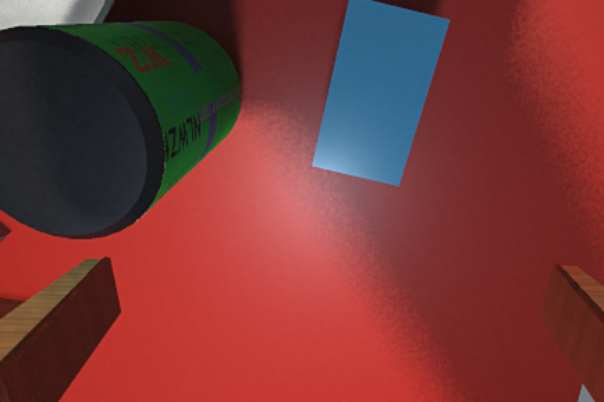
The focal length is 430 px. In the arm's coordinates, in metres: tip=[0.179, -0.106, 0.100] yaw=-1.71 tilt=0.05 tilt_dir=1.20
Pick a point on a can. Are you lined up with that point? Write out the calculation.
Can: pixel (88, 118)
Where the gripper would land: (343, 154)
Offset right in the picture: about -0.080 m
Offset up in the picture: about 0.029 m
Picture right, in the arm's axes = (cos(yaw), sin(yaw)) = (cos(-1.71), sin(-1.71)) = (-0.139, -0.990)
Picture up, in the arm's axes = (-sin(yaw), cos(yaw)) = (0.990, -0.139)
Move = offset right * picture right + offset up * picture up = -0.080 * (-0.139, -0.990) + 0.029 * (0.990, -0.139) = (0.040, 0.075) m
Goal = tip + move = (0.179, -0.106) + (0.040, 0.075) = (0.219, -0.031) m
Length of the move = sqrt(0.040^2 + 0.075^2) = 0.085 m
Lined up (within 0.02 m)? 0.085 >= 0.02, so no
